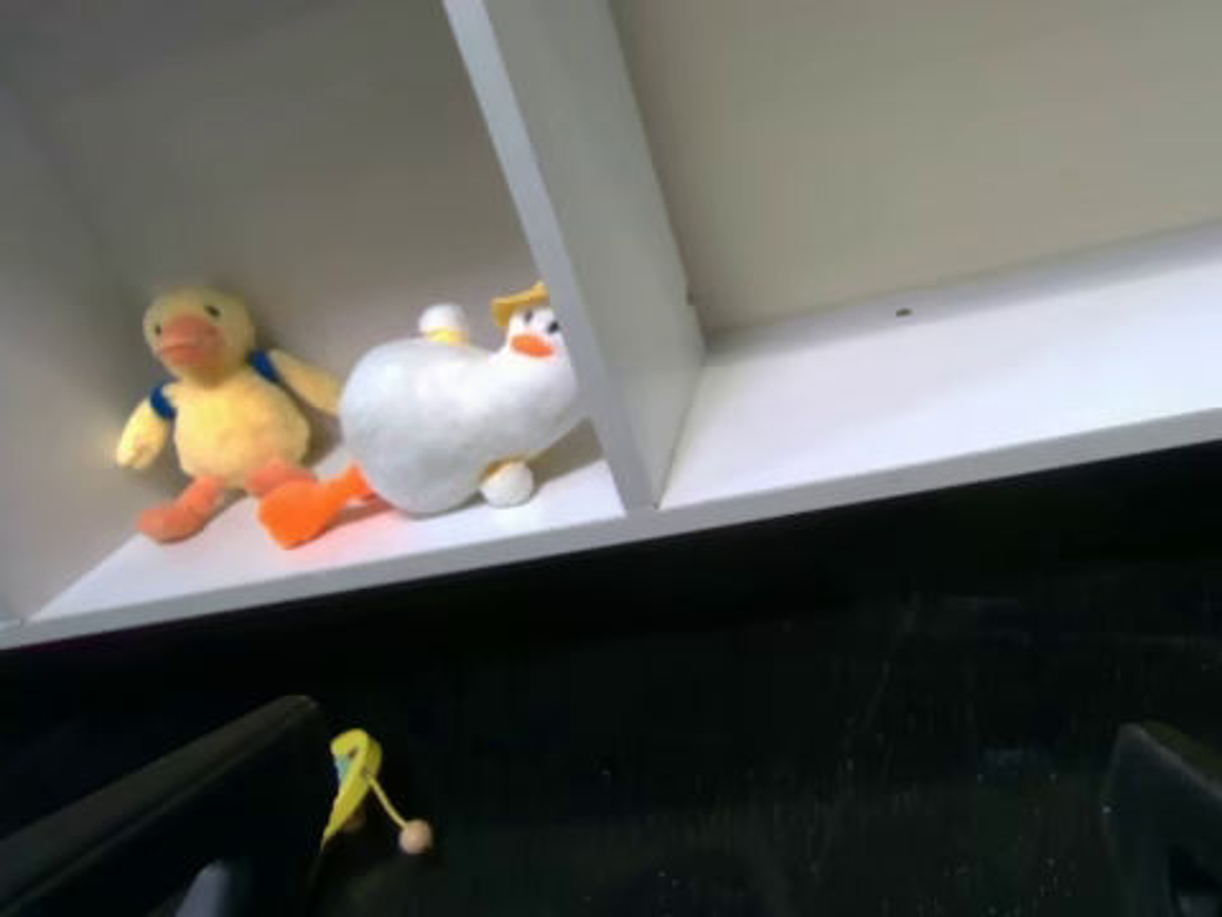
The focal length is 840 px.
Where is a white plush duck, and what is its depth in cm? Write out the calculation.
Pixel: (441, 419)
Edge pixels: (398, 342), (430, 512)
Size in the image = sqrt((430 - 398)**2 + (512 - 342)**2) = 173 px
Actual size ~ 7.4 cm
Distance = focal length * actual size / size in the image = 840 * 7.4 / 173 = 35.9 cm
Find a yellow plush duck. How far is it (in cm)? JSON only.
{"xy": [202, 406], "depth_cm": 43.0}
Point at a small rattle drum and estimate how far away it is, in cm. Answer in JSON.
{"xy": [357, 780], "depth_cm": 33.2}
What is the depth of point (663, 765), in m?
0.330
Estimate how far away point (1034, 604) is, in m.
0.353
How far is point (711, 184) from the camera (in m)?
0.445
